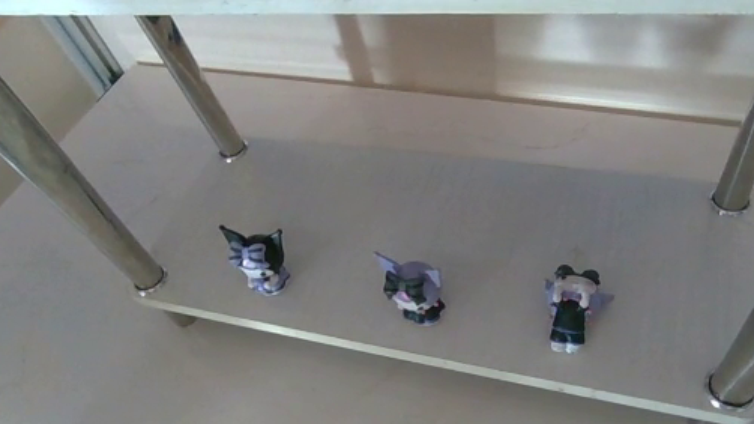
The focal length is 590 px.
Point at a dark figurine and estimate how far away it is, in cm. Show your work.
Location: (257, 254)
Opposite edges: (232, 263), (283, 254)
Size in pixels = √((283 − 232)² + (263 − 254)²) = 52 px
Physical size ≈ 3.9 cm
Depth = focal length × physical size ÷ size in pixels = 590 × 3.9 ÷ 52 = 44.2 cm
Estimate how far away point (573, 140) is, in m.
0.617
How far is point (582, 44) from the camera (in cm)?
59.1
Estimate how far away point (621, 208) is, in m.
0.475
